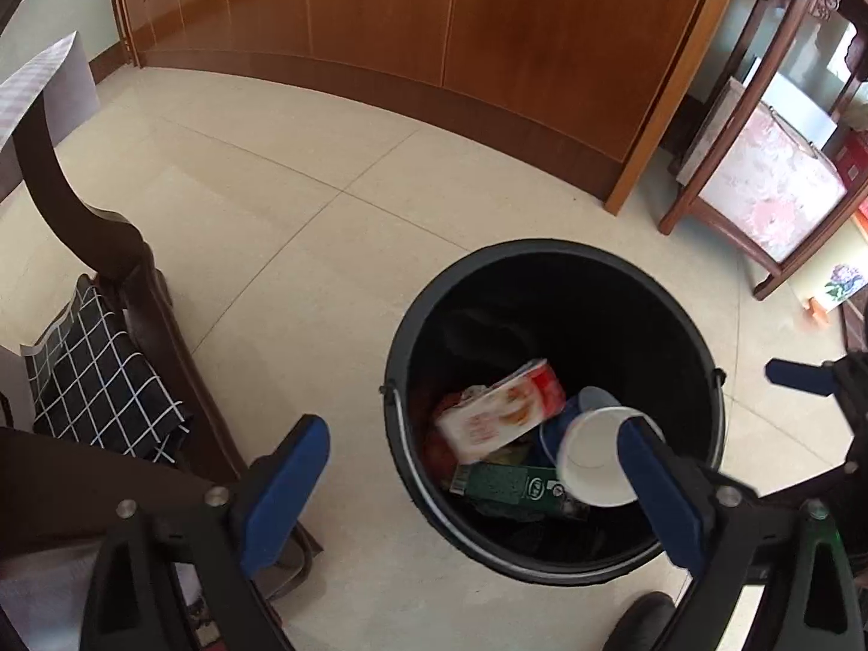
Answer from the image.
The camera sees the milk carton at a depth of 32.5 centimeters.
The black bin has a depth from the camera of 25.3 centimeters.
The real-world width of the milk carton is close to 5.4 centimeters.
